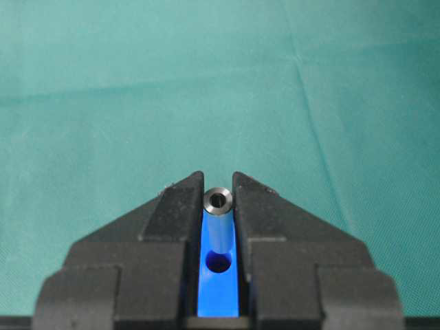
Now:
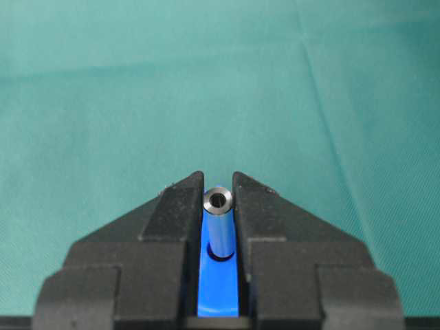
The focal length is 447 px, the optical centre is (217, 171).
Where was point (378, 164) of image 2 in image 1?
[367, 180]
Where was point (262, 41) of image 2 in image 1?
[258, 62]
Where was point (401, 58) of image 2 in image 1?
[389, 78]
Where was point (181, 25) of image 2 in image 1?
[181, 47]
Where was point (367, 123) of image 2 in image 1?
[357, 140]
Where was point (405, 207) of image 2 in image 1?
[392, 221]
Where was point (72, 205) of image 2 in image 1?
[78, 219]
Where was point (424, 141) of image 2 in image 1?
[410, 157]
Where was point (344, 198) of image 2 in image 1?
[335, 212]
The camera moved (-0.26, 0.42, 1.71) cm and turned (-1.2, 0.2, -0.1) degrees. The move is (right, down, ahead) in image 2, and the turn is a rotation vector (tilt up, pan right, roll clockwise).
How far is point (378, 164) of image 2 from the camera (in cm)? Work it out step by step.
Match in image 1: (367, 180)
Lens distortion: small
With the camera's turn undone = (367, 180) rotated by (1.2, -0.2, 0.1) degrees = (365, 171)
Disparity in x = 365 - 378 = -13 px
Pixels from centre = 365 - 217 = 148 px
Depth = (focal length * move right - pixels from centre * move ahead) / disparity = (447 * (-0.26) - 148 * 1.71) / (-13) = (-116.22 - 253.08) / (-13) = -369.3 / (-13) = 28.4 cm
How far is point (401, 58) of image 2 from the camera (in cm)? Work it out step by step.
Match in image 1: (389, 78)
Lens distortion: small
With the camera's turn undone = (389, 78) rotated by (1.2, -0.2, 0.1) degrees = (388, 69)
Disparity in x = 388 - 401 = -13 px
Pixels from centre = 388 - 217 = 171 px
Depth = (focal length * move right - pixels from centre * move ahead) / disparity = (447 * (-0.26) - 171 * 1.71) / (-13) = (-116.22 - 292.41) / (-13) = -408.63 / (-13) = 31.4 cm
